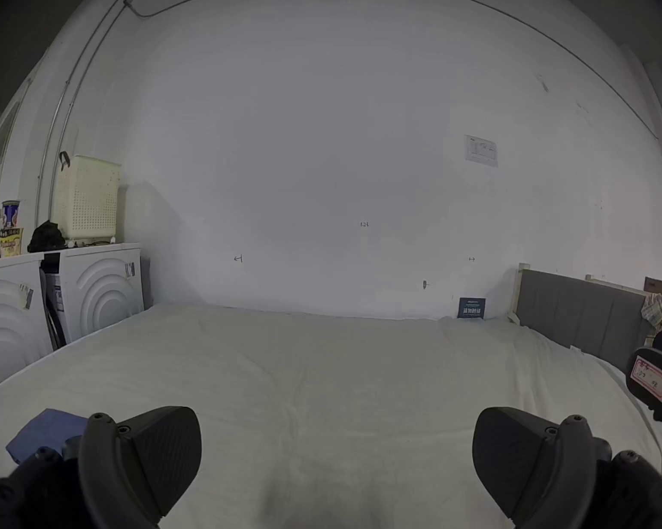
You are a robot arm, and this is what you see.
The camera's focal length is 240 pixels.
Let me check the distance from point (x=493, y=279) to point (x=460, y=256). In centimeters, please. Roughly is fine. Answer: 27cm
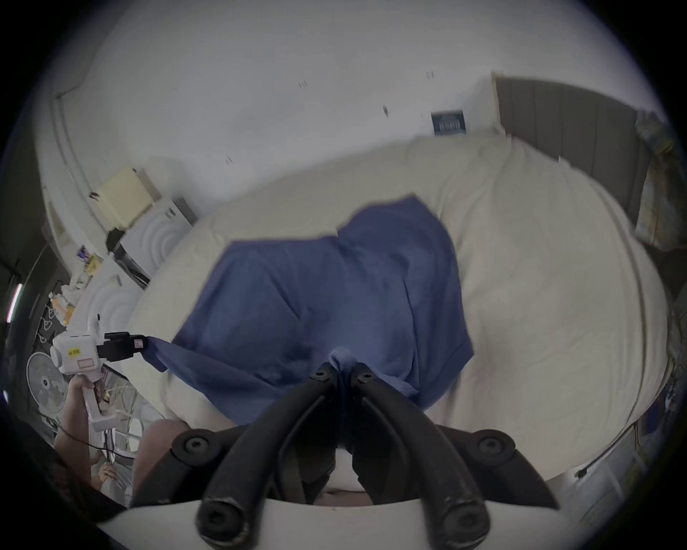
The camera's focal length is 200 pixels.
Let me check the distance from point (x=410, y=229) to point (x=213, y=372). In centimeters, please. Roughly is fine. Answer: 41cm
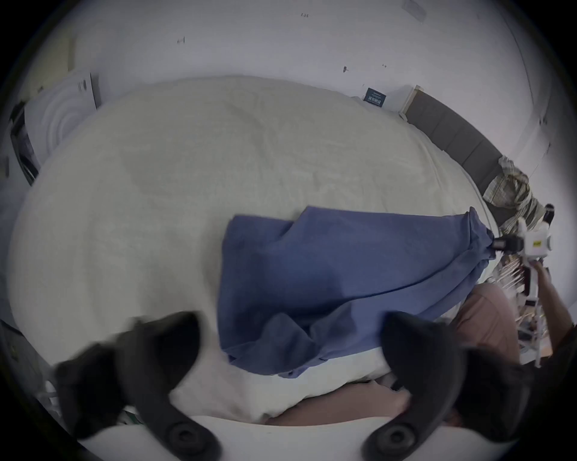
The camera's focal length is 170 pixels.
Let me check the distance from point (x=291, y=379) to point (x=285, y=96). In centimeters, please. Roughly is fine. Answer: 67cm
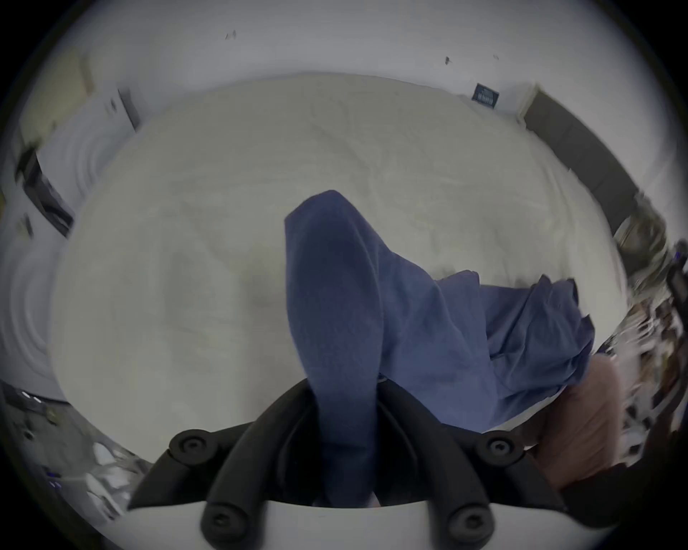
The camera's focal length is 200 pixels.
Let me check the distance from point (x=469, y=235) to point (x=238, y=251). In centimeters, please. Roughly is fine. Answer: 31cm
